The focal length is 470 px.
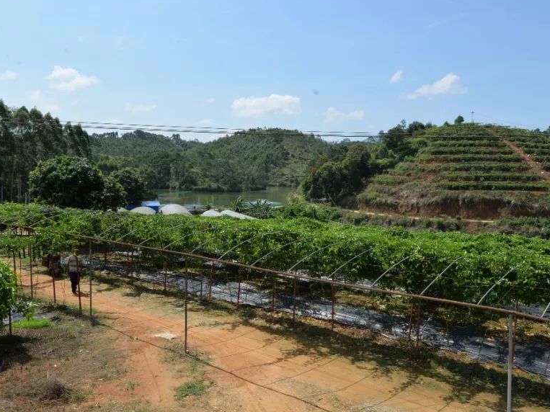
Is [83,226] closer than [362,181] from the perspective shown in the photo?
Yes

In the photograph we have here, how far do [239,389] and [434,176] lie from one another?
54111mm

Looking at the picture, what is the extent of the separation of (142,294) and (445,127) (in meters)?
66.6

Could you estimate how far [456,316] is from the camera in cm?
1346

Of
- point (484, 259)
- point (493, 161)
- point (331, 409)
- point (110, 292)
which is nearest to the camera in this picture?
point (331, 409)

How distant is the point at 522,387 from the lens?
10.1 m

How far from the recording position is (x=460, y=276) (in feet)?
41.5

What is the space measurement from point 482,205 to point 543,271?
42158 millimetres

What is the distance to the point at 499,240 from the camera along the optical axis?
2012cm

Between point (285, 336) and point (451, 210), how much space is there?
145 ft

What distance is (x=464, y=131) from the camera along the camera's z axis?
6793cm

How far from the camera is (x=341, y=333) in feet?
43.9

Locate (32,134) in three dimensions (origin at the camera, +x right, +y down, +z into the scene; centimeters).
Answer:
(-2475, -733, 4856)

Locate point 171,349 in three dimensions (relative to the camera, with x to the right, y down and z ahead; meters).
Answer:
(-2.58, 3.59, 11.79)

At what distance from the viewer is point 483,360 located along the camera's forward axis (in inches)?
448

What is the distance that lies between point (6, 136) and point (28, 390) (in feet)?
139

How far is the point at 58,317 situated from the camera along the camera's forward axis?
1409 cm

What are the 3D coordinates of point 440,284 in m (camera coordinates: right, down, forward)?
(4.64, 2.18, 12.86)

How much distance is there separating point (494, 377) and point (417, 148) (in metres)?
64.6

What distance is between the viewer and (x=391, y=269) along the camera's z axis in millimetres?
13511

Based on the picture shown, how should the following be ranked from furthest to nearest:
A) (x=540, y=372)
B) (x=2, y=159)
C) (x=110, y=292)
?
(x=2, y=159)
(x=110, y=292)
(x=540, y=372)

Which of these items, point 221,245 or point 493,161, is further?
point 493,161
